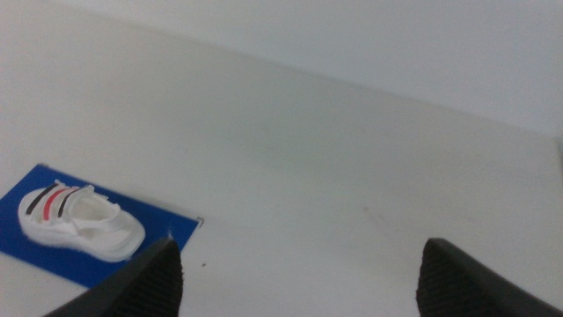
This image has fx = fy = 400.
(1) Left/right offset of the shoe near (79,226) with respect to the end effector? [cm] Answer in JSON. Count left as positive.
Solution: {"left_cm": 18.7}
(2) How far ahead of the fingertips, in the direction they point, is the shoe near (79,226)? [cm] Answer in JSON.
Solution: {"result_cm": 21.3}
